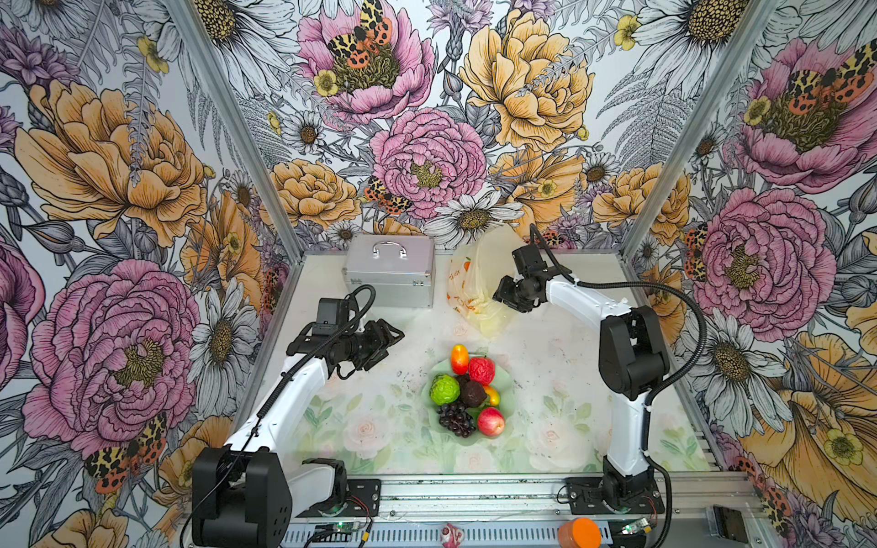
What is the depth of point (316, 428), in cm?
85.5
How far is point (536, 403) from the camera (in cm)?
89.8
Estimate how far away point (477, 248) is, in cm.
108.7
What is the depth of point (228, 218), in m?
0.903
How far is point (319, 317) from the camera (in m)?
0.659
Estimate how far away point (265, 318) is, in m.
1.073
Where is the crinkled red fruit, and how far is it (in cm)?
(481, 369), 85.1 cm
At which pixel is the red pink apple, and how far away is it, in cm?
(490, 418), 76.5 cm
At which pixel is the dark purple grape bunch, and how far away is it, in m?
(454, 417), 0.798 m
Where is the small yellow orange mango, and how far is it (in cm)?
(493, 397), 84.4 cm
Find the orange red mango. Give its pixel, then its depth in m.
(460, 352), 0.870 m
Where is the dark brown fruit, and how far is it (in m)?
(473, 394), 0.804 m
